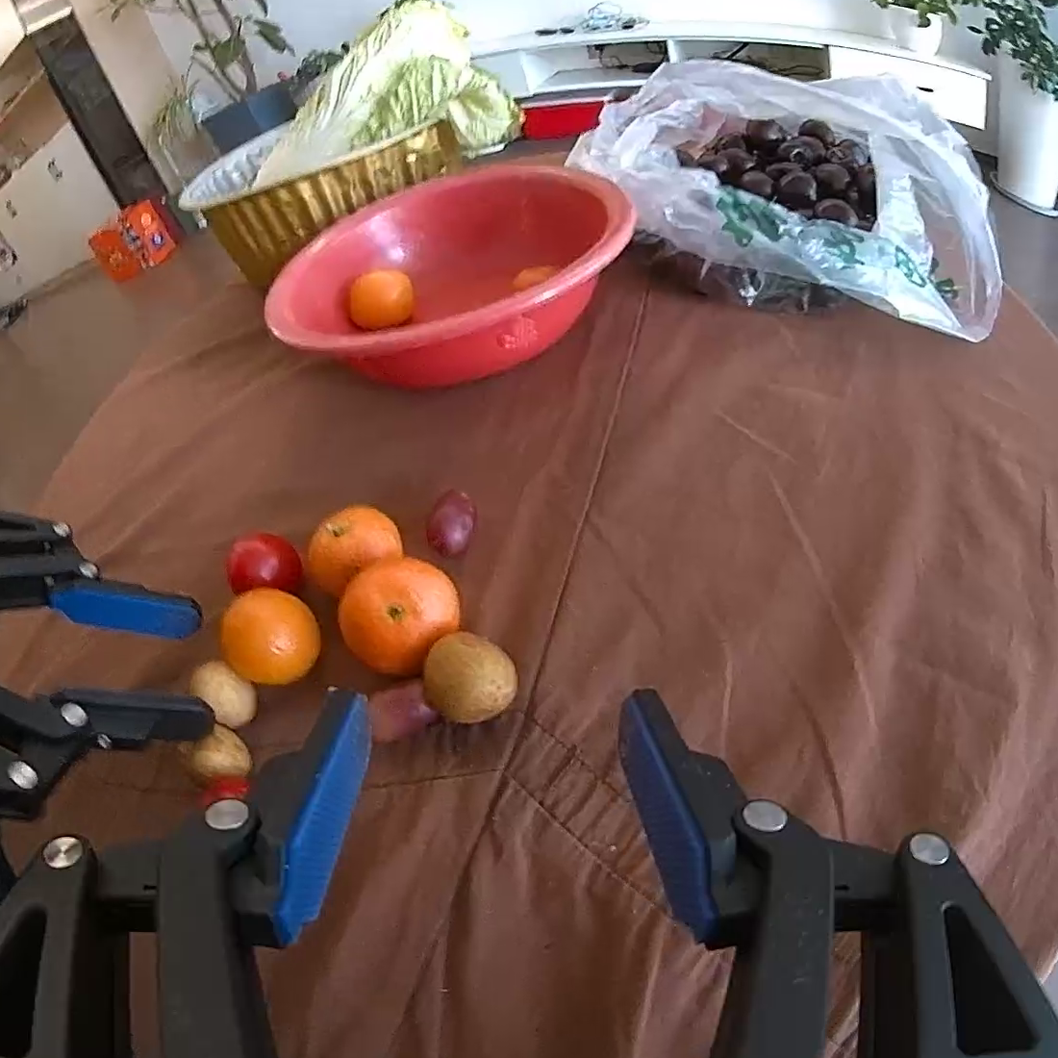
Side to side, the width of the orange seen at [400, 608] is about 0.038 meters.
The brown cloth seen at [865, 542] has a depth from the camera of 0.180 meters.
Of the plastic bag seen at [929, 264] and the orange seen at [400, 608], the lower depth value goes to the orange.
